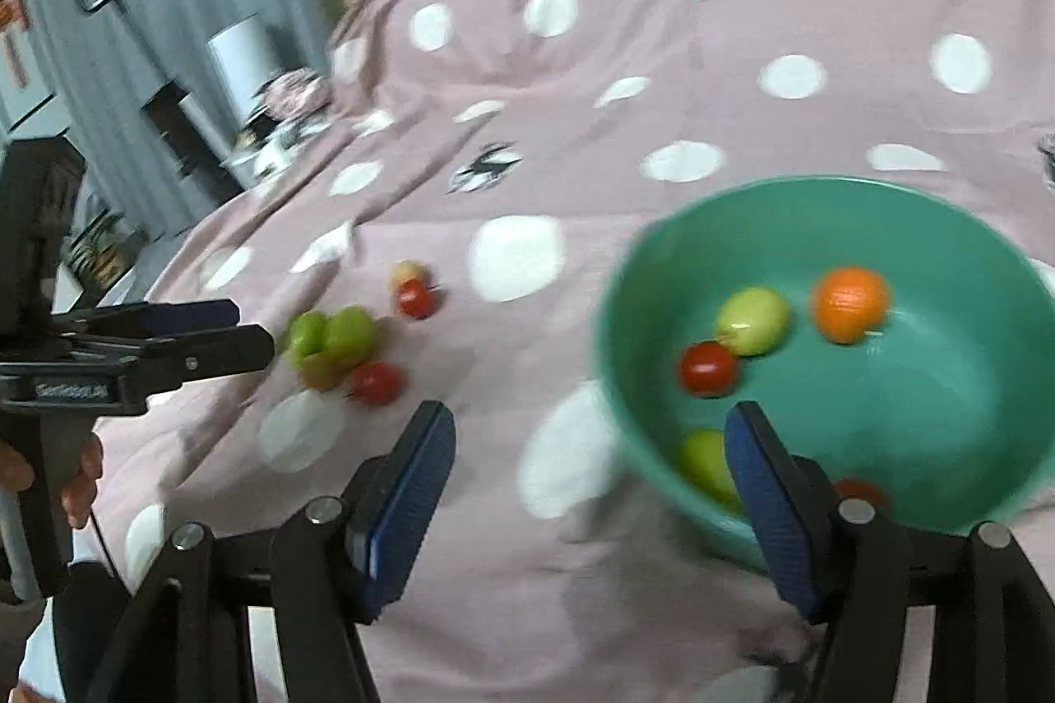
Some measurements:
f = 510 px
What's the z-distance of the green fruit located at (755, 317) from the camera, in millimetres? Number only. 251
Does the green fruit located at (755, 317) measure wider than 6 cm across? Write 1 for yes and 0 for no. 0
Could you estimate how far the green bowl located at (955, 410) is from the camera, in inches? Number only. 8
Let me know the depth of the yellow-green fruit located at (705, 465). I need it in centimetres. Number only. 19
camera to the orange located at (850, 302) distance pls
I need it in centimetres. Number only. 24
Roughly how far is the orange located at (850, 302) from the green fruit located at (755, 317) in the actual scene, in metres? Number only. 0.05
